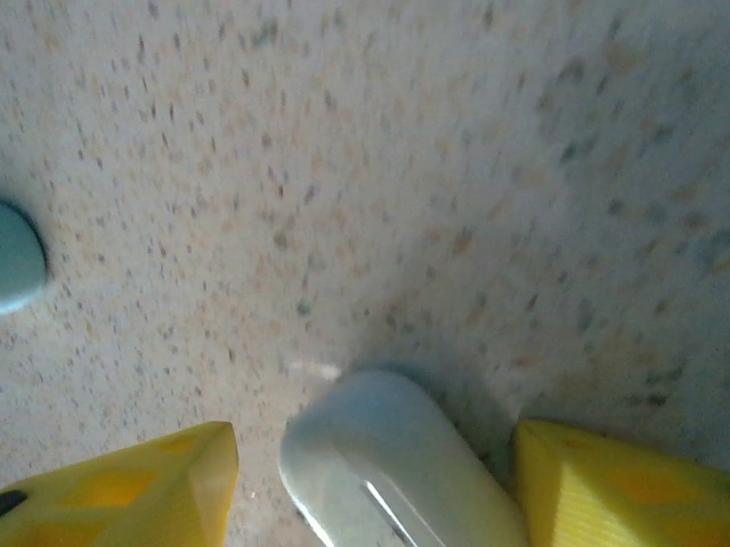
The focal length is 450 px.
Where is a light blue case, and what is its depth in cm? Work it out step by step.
Location: (17, 256)
Edges: (24, 211), (24, 304)
Apparent span = 304 - 211 = 93 px
Physical span ≈ 3.3 cm
Depth = focal length · physical span / apparent span = 450 · 3.3 / 93 = 16.0 cm
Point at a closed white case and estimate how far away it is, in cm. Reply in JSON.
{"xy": [388, 467], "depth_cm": 9.4}
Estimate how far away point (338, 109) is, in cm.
9.0
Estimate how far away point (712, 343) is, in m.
0.072
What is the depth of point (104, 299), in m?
0.148
